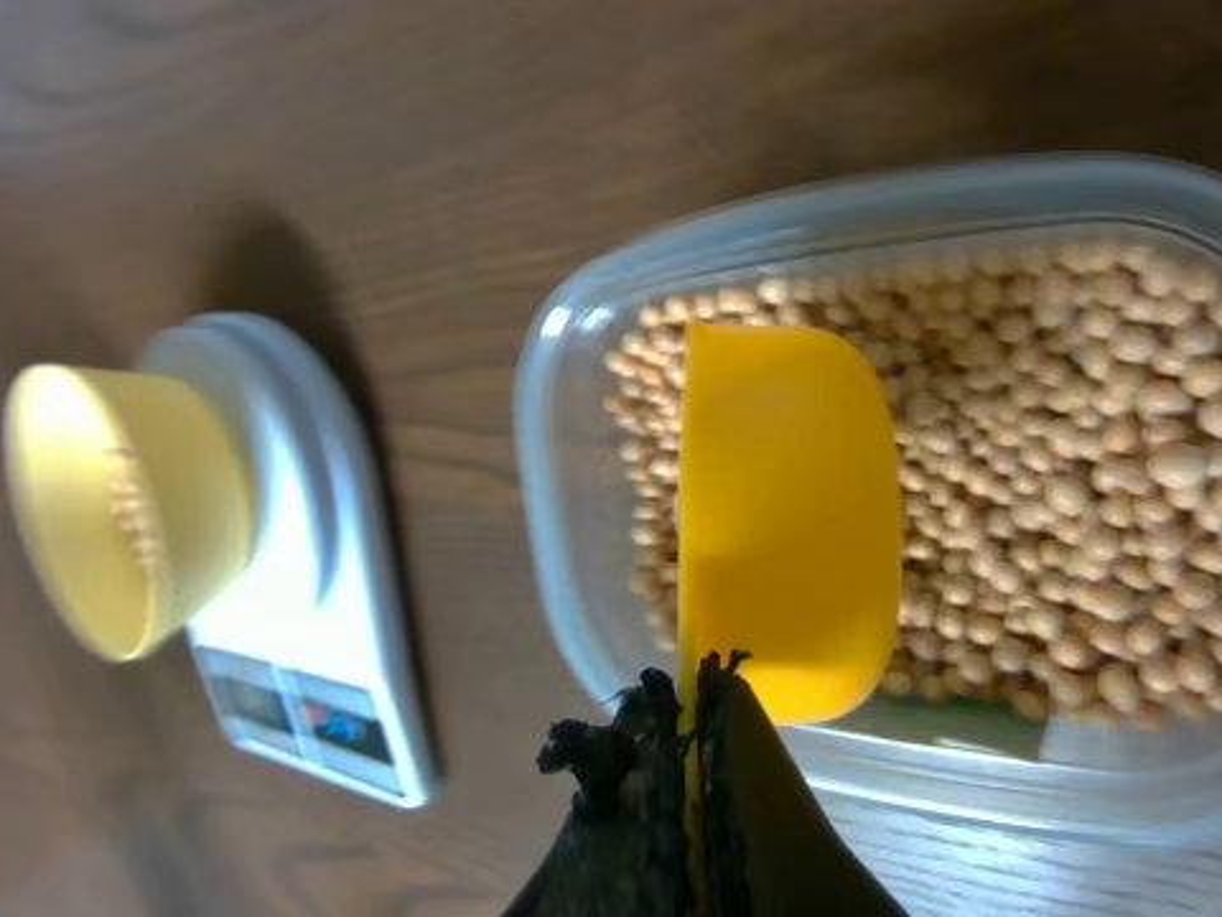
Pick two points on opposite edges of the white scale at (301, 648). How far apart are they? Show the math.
Real span ≈ 22.0 cm
Edges: (234, 314), (328, 781)
Apparent span = √((328 - 234)² + (781 - 314)²) = 476 px
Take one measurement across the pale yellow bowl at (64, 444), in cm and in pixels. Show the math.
Real span ≈ 10.3 cm
Edges: (65, 367), (190, 617)
Apparent span = √((190 - 65)² + (617 - 367)²) = 280 px
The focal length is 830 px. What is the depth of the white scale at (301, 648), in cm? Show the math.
Distance = focal length · real span / apparent span = 830 · 22.0 / 476 = 38.4 cm
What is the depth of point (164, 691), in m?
0.505
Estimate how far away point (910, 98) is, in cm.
20.3
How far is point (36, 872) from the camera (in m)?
0.725
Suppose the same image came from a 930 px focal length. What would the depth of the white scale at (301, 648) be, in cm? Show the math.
Distance = focal length · real span / apparent span = 930 · 22.0 / 476 = 43.0 cm
